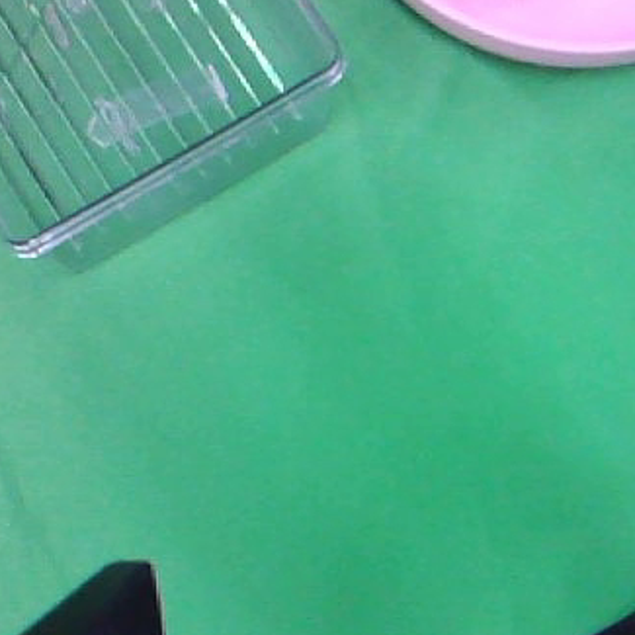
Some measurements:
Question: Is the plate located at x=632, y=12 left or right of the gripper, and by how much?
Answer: 9 centimeters right

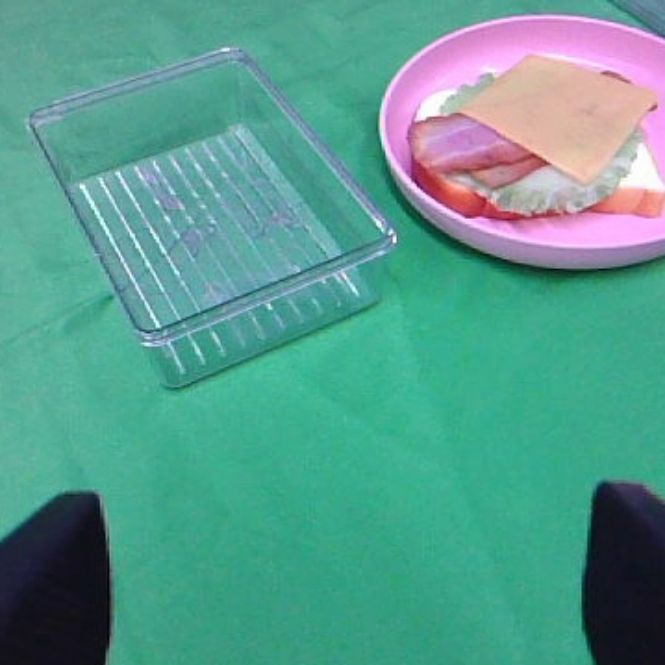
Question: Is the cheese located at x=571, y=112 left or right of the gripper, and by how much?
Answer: 13 centimeters right

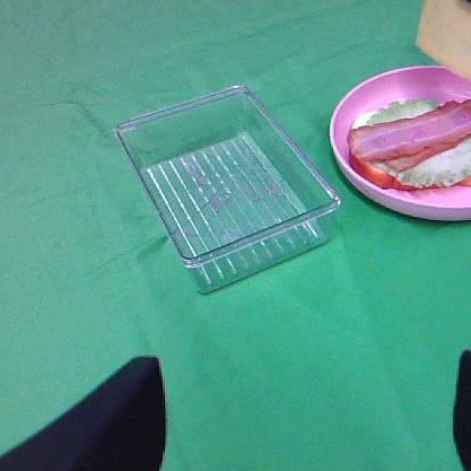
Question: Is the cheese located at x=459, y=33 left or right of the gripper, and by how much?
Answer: 14 centimeters right

